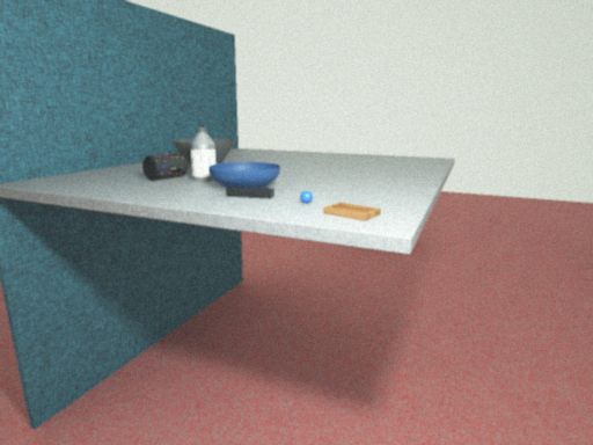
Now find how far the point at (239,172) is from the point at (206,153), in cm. 21
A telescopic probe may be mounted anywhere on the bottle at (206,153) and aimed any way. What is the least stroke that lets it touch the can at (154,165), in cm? 3
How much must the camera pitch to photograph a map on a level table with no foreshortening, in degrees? 74
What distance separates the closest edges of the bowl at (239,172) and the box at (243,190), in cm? 2
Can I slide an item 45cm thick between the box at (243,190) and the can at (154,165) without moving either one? Nope
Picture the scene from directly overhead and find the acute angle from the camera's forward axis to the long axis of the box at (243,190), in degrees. 77
